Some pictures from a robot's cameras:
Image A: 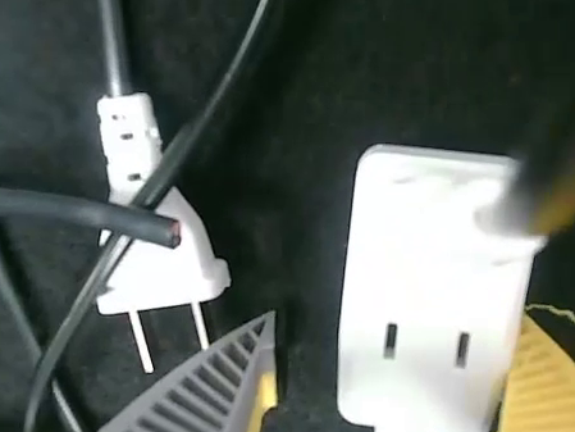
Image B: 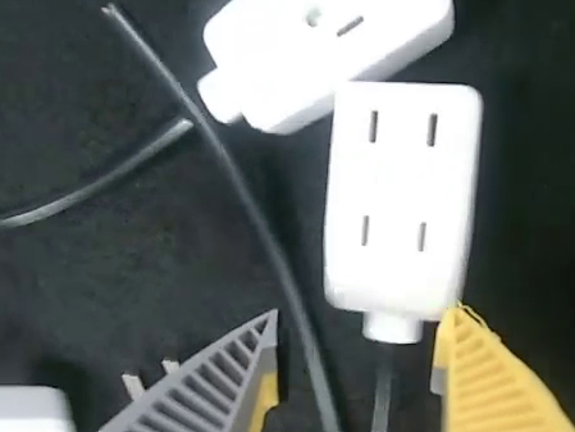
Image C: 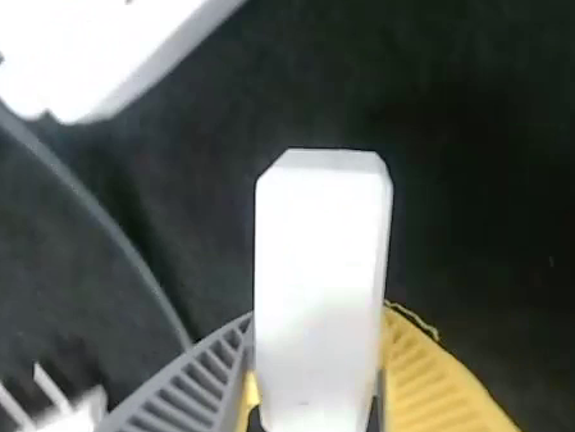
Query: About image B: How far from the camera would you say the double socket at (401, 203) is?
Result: 4.7 inches
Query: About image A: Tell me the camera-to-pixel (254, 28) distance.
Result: 4.0 inches
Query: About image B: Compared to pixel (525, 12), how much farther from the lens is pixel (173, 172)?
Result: 1.1 inches
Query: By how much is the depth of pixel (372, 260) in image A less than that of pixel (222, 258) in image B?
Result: 2.3 inches
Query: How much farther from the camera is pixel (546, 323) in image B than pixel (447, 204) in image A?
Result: 1.5 inches
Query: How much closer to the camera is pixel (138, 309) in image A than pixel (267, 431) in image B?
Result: 1.7 inches
